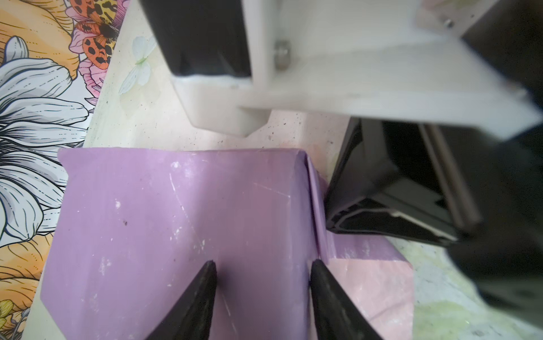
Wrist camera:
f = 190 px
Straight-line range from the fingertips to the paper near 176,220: 5.7 centimeters.
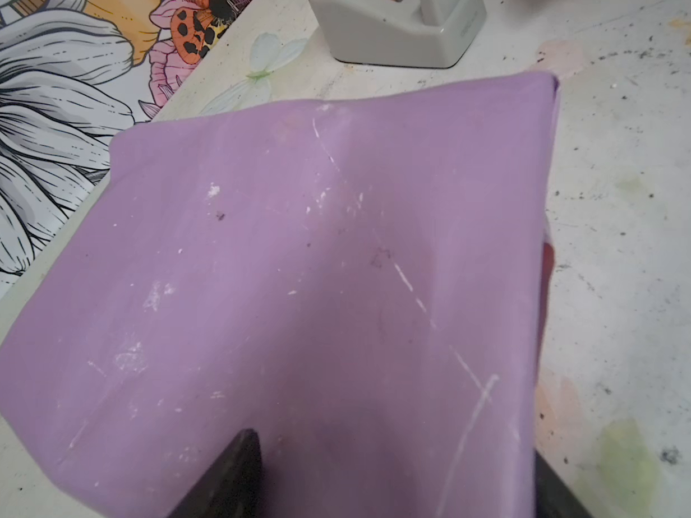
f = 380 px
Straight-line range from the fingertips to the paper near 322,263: 5.1 centimeters.
